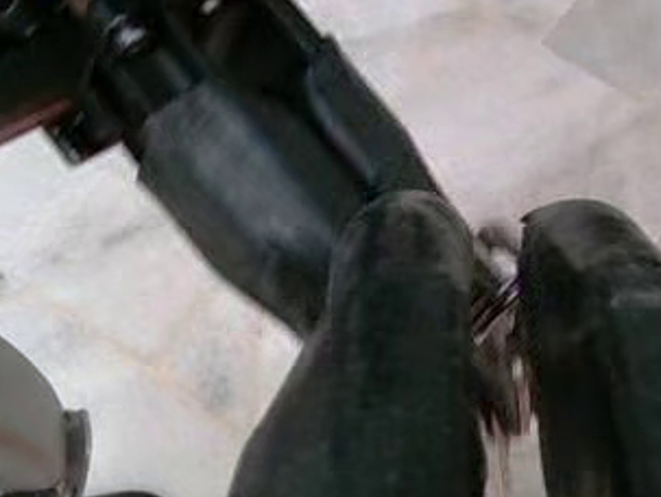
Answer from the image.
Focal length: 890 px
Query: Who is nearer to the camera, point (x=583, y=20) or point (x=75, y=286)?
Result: point (x=75, y=286)
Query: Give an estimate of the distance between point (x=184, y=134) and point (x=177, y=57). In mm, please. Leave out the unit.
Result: 12
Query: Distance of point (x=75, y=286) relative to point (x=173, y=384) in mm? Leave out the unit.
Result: 153
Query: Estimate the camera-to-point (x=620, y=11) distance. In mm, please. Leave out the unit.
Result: 1167
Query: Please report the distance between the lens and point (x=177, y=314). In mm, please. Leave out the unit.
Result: 952
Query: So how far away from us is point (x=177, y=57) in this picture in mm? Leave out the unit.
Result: 132
